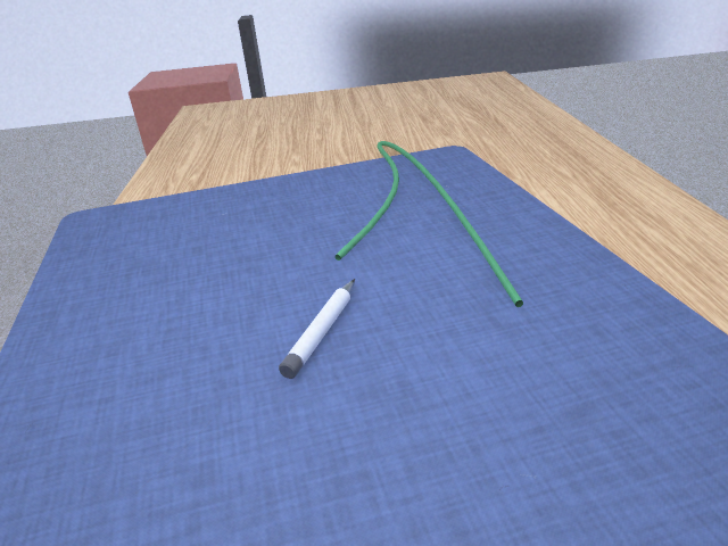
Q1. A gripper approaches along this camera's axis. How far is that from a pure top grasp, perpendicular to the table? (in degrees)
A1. 59

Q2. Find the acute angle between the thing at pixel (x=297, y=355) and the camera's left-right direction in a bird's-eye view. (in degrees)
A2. 69

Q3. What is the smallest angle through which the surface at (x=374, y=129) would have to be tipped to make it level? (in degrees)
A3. 0

